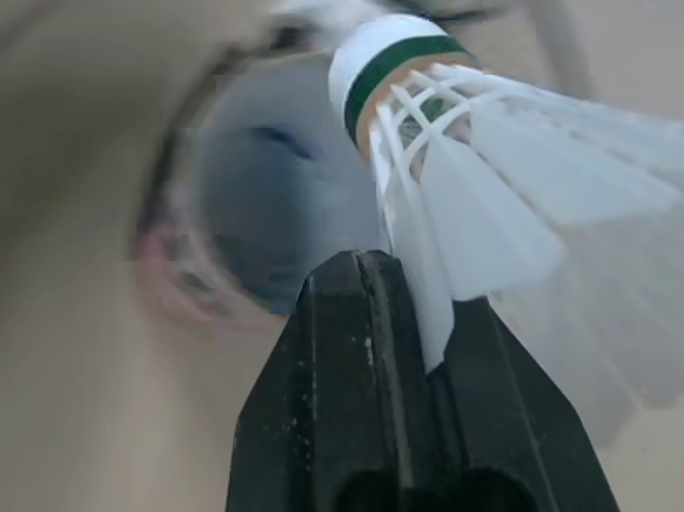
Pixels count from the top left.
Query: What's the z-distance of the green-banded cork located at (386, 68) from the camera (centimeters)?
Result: 10.2cm
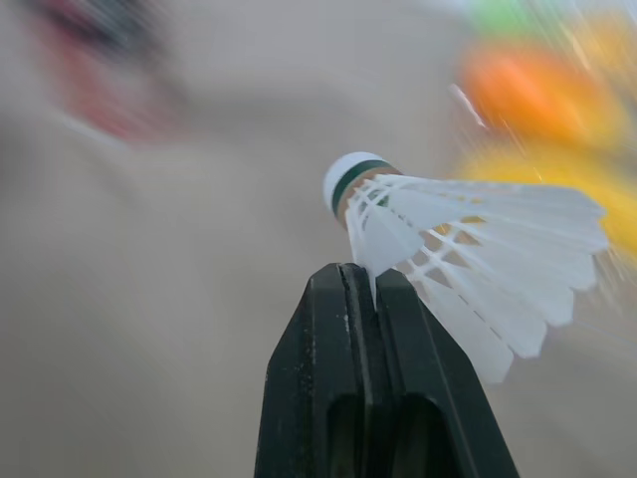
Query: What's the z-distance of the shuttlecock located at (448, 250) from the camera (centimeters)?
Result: 12.1cm
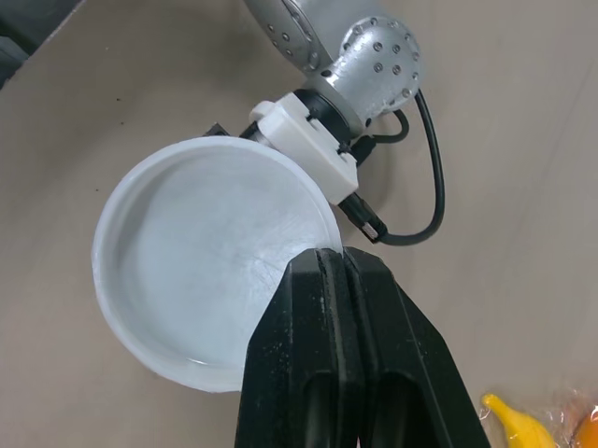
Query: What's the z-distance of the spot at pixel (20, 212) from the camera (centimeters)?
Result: 21.6cm
